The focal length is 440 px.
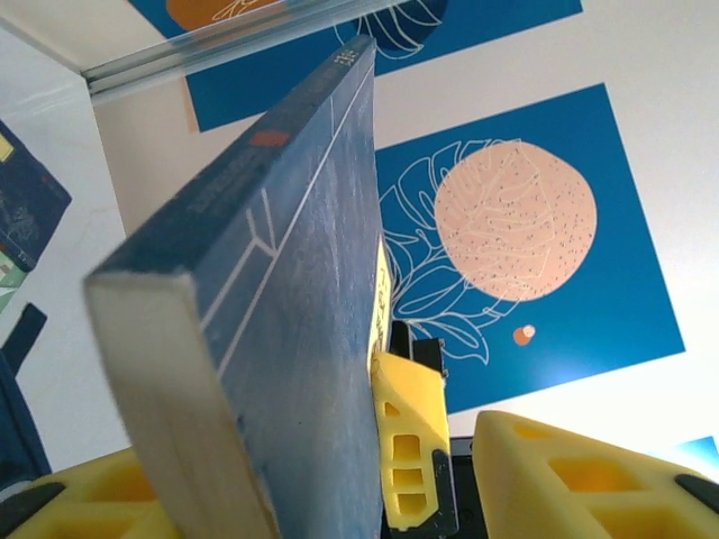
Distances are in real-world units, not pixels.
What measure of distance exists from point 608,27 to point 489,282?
1.389ft

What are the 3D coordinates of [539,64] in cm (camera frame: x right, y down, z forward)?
(27.3, -30.8, 66.6)

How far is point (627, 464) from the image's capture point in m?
0.067

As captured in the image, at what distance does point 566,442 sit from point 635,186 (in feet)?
2.317

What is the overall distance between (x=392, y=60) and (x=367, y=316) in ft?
2.086

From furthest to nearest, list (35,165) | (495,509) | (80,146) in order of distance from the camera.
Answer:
(80,146) → (35,165) → (495,509)

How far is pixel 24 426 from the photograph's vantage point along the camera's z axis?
0.327m

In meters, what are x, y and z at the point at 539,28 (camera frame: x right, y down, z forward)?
(0.273, -0.363, 0.666)

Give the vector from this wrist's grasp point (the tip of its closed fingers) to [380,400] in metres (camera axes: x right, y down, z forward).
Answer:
(0.005, 0.011, 0.057)

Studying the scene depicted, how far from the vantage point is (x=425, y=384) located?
6.45 inches

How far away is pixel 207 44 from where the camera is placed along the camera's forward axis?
2.249 ft

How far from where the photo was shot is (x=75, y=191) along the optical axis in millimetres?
563

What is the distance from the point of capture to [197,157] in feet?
2.318

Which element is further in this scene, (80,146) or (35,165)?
(80,146)

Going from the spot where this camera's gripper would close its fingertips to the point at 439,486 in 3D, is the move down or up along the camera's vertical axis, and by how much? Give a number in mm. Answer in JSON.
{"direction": "down", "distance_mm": 42}

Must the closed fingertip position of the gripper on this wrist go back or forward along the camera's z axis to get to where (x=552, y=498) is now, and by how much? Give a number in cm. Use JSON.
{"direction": "back", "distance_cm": 3.5}

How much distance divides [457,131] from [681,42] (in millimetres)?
352

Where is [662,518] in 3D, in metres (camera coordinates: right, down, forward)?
(0.039, 0.033, 0.057)

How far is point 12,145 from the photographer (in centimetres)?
46.2

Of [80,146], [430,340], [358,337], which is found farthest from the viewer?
[80,146]

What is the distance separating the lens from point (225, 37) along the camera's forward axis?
68.3 centimetres

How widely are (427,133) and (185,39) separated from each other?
40.1 centimetres

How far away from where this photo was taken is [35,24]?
22.45 inches

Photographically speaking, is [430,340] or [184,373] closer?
[184,373]

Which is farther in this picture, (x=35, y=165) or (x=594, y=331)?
(x=594, y=331)

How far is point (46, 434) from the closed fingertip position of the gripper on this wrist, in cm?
46.5

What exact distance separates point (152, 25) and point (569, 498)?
0.765 m
